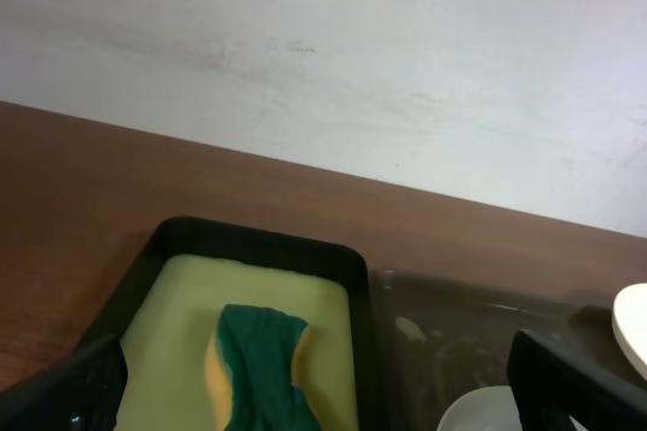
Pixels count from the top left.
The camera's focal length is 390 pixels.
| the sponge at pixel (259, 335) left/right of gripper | left |
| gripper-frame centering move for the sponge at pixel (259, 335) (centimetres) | left: 4 / down: 12 |
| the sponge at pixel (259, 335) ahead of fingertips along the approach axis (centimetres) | 14 |
